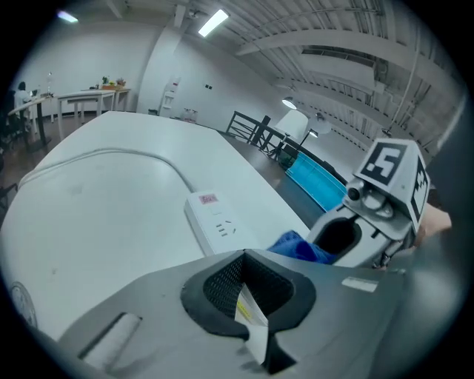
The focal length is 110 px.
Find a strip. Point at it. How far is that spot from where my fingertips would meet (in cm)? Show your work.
Where the fingertips would meet: at (246, 241), depth ≈ 11.0 cm
Strip: at (215, 222), depth ≈ 12.8 cm
Forward = object depth - fingertip depth = 12.8 - 11.0 = 1.8 cm
Right of the fingertips ≈ -3.6 cm
Down from the fingertips ≈ -1.5 cm
Distance = √(forward² + right² + down²) = √(1.8² + (-3.6)² + (-1.5)²) = 4.3 cm
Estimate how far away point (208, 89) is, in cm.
254.7
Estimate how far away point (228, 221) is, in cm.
13.7
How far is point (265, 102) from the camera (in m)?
3.37
